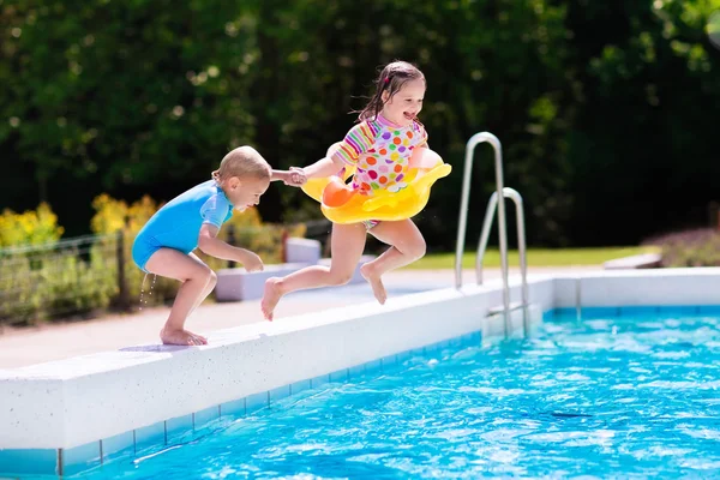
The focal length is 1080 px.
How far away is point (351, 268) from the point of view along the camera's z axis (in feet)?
21.9

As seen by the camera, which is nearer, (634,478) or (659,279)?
(634,478)

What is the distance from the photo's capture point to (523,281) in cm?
957

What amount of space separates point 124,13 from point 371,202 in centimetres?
2086

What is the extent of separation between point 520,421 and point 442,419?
41 centimetres

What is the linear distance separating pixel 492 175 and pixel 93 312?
691 inches

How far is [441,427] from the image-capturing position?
5426 mm

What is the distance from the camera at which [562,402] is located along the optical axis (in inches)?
237

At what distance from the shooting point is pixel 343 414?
19.3 feet

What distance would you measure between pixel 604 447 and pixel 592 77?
84.1ft

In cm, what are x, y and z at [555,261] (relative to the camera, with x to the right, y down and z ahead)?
(327, 35, 1816)

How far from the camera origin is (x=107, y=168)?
2709 cm

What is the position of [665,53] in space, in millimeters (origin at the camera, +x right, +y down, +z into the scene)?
(7641, -4669, 27094)

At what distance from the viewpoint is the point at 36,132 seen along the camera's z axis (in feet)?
83.2

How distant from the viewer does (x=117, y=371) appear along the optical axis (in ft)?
16.2

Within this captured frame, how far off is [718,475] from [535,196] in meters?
23.1

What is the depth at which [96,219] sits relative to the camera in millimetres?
15023

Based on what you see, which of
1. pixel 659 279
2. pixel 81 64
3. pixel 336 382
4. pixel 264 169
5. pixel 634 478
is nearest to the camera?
pixel 634 478

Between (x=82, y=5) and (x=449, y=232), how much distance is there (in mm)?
10388

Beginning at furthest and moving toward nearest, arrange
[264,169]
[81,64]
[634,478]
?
[81,64] → [264,169] → [634,478]

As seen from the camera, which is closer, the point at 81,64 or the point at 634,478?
the point at 634,478

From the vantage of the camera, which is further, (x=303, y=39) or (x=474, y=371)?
(x=303, y=39)

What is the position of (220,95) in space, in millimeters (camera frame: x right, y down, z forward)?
(-3405, -3522, 26375)
